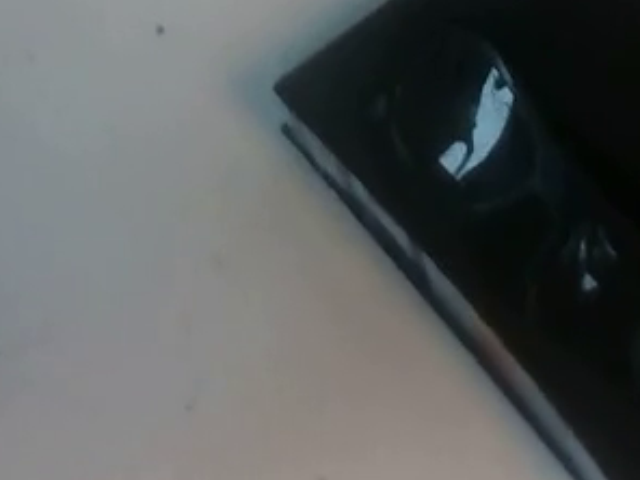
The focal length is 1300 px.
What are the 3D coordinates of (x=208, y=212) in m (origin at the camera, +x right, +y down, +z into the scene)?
(-0.035, -0.008, 0.408)

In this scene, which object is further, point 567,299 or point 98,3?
point 98,3

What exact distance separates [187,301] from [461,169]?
0.094 metres

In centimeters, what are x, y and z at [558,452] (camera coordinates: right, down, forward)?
(6.5, 5.8, 36.0)

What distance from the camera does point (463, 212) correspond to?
36.8cm

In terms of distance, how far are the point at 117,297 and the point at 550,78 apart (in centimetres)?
14.7

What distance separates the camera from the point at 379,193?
37.9 centimetres

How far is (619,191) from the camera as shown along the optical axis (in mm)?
356

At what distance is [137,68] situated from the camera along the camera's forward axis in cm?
43.3

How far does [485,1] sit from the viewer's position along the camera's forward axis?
397 mm

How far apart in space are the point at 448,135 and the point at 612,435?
96 millimetres

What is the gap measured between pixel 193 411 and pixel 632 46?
16.5cm

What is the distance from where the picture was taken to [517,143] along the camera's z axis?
368mm

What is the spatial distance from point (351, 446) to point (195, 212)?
9.0 centimetres

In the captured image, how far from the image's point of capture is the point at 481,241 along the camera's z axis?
364mm

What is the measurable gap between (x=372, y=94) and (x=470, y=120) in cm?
3.5

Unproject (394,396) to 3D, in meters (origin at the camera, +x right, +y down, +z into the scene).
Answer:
(0.021, 0.045, 0.376)

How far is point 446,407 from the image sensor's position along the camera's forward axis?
14.65 inches

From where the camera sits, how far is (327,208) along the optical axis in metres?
0.401
